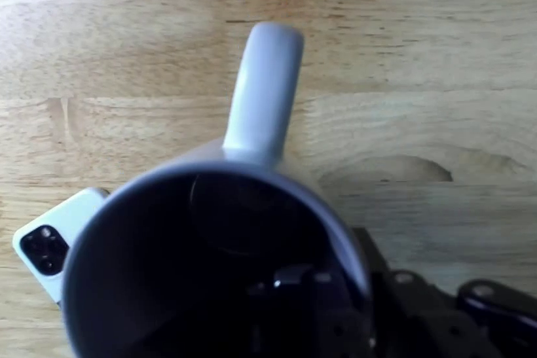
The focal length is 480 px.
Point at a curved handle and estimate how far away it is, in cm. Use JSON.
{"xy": [268, 73], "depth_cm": 14.5}
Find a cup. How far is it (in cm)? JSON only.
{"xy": [224, 215], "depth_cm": 24.9}
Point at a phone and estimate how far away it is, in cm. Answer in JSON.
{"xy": [44, 238], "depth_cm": 30.3}
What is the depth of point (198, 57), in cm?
26.6
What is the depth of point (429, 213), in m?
0.28
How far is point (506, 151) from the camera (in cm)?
26.5
